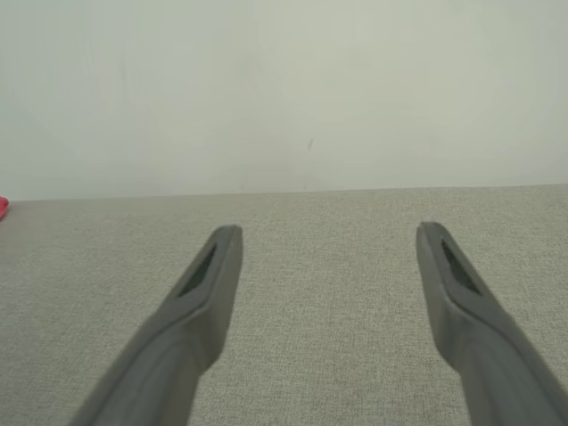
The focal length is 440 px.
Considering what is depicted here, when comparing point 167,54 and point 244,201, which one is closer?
point 244,201

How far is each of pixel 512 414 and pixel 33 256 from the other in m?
0.467

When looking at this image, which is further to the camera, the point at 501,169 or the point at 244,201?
the point at 501,169

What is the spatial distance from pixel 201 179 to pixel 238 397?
0.505 metres

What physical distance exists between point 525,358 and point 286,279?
28.3 cm

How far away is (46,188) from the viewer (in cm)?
81.4

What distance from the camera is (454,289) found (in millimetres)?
85

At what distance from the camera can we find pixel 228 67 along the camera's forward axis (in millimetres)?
630

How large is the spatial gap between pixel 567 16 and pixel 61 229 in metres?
0.647

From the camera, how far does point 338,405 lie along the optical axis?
0.247 meters

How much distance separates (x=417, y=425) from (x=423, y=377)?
0.097 feet

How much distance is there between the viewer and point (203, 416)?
258 millimetres

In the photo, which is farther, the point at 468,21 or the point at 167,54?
the point at 167,54

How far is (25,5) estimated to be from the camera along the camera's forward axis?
0.661 metres

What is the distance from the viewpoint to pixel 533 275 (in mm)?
308

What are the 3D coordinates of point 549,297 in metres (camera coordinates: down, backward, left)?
(0.060, -0.286, -0.185)

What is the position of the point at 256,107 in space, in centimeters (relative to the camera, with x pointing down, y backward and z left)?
(-15.6, -65.0, 4.0)

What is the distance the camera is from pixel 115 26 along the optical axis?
0.641 metres

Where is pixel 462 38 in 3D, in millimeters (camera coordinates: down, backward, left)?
(-229, -537, -233)

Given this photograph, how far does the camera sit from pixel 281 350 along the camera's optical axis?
287 millimetres

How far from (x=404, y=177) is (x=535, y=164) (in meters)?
0.191

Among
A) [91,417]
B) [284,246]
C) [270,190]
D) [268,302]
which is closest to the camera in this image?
[91,417]

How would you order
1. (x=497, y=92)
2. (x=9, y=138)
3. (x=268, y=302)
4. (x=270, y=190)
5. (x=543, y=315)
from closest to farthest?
(x=543, y=315) → (x=268, y=302) → (x=497, y=92) → (x=270, y=190) → (x=9, y=138)
